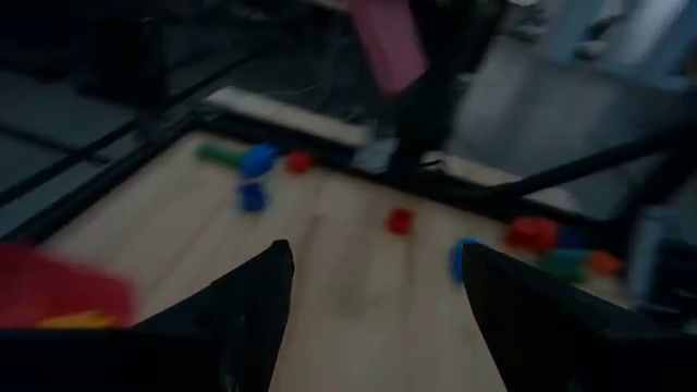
Left or right of the claw is the red block near (400, 218)?
[A] left
[B] right
-> [B] right
Left or right of the gripper: the rounded blue block near (257, 161)?
[A] right
[B] left
-> [B] left
Distance from the jaw tips to the rounded blue block near (257, 161) along the approach axis?
[A] 19.4 centimetres
[B] 87.6 centimetres
[C] 9.1 centimetres
[D] 41.2 centimetres
-> [D] 41.2 centimetres
how much further does the gripper need to advance to be level with the red block near (400, 218)
[A] 8.6 centimetres
[B] 17.8 centimetres
[C] 36.7 centimetres
-> [C] 36.7 centimetres
